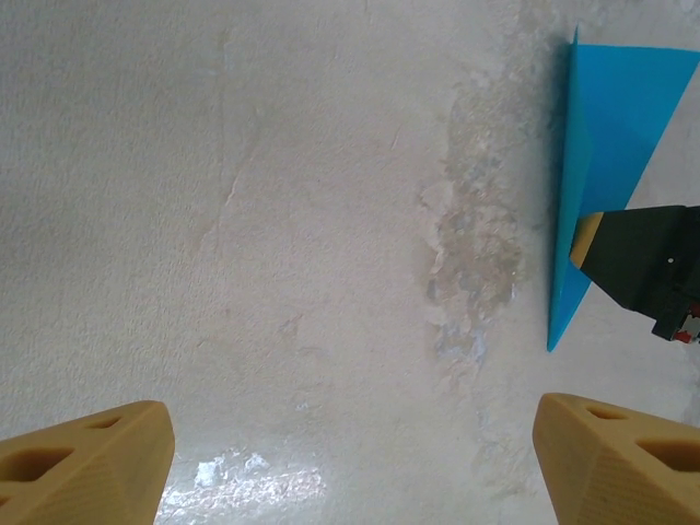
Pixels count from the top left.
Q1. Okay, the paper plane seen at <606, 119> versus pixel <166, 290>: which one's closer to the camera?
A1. pixel <166, 290>

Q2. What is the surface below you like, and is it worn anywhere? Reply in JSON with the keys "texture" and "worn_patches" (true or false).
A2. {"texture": "rough and slightly bumpy", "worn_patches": true}

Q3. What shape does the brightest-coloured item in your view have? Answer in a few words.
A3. A long, pointed triangle

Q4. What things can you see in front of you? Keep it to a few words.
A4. Folded blue paper, a dark tool with a tan tip, tan gripper fingers, worn floor

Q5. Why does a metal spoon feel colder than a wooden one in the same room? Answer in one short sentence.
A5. Metal conducts heat away from your hand faster than wood does.

